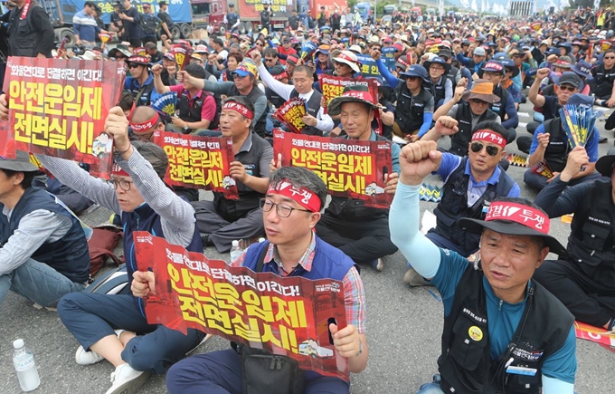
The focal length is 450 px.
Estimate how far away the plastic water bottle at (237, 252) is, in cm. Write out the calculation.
Opposite edges: (236, 240), (232, 262)
Real size ≈ 20.9 cm
Size in pixels = √((236 - 232)² + (262 - 240)²) = 22 px
Distance from the camera = focal length × real size / size in pixels = 450 × 20.9 / 22 = 427.5 cm
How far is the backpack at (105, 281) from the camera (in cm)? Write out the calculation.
Opposite edges: (85, 289), (129, 289)
Real size ≈ 33.9 cm
Size in pixels = 129 - 85 = 44 px
Distance from the camera = focal length × real size / size in pixels = 450 × 33.9 / 44 = 346.7 cm
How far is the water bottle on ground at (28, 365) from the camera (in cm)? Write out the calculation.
Opposite edges: (17, 338), (32, 390)
Real size ≈ 35.0 cm
Size in pixels = √((32 - 17)² + (390 - 338)²) = 54 px
Distance from the camera = focal length × real size / size in pixels = 450 × 35.0 / 54 = 291.7 cm
